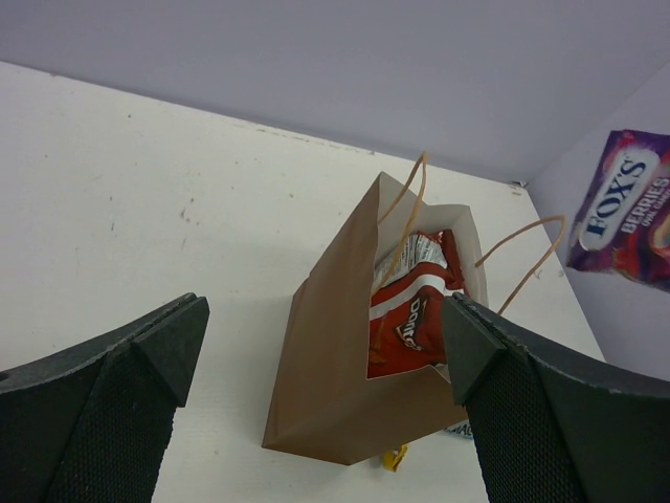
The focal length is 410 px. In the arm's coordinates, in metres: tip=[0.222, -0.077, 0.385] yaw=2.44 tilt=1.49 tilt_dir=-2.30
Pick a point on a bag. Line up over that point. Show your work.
Bag: pixel (333, 414)
Where the gripper would land: (190, 478)
Error right in the image ≈ 0.090 m
Error up in the image ≈ 0.030 m
Image right, in the arm's axes = (cos(yaw), sin(yaw)) = (cos(2.44), sin(2.44)) = (-0.764, 0.645)
Image up, in the arm's axes = (-sin(yaw), cos(yaw)) = (-0.645, -0.764)
Move = error right * image right + error up * image up = 0.090 * (-0.764, 0.645) + 0.030 * (-0.645, -0.764) = (-0.088, 0.035) m
Target = tip + move = (0.222, -0.077) + (-0.088, 0.035) = (0.134, -0.042) m
Length of the move = sqrt((-0.088)^2 + 0.035^2) = 0.095 m
Lined up to begin with (within 0.02 m)? 0.095 >= 0.02, so no
